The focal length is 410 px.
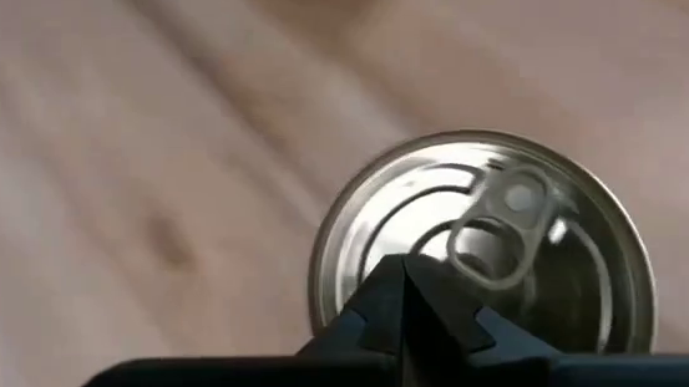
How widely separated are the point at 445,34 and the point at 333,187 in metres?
0.074

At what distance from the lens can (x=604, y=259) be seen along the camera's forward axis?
0.128 m

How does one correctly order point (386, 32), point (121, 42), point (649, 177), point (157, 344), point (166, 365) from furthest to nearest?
point (121, 42) > point (157, 344) > point (386, 32) > point (649, 177) > point (166, 365)

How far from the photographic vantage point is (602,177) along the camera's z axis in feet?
0.419

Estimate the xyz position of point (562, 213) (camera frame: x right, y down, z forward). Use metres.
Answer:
(0.075, 0.007, 0.134)

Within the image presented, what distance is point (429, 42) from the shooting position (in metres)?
0.156

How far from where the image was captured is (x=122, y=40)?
0.220 m

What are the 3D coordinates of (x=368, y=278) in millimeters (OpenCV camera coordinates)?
(5, 18, 87)

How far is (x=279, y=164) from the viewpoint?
17.5cm

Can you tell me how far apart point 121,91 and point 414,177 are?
16.3cm

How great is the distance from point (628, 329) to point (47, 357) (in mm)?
263

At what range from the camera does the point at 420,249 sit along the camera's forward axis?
0.152 m

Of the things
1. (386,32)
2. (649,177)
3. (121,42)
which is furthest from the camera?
(121,42)

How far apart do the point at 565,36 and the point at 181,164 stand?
17.0cm

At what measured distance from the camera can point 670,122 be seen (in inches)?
4.82

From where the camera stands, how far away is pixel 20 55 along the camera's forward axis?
25.1 centimetres

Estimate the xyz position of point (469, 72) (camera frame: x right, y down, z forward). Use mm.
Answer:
(47, -45, 149)

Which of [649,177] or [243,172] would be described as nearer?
[649,177]

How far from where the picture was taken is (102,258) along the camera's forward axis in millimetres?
207

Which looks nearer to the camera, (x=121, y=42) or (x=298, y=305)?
(x=298, y=305)

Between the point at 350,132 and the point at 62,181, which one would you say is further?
the point at 62,181

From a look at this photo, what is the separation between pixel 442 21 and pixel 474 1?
0.044 ft
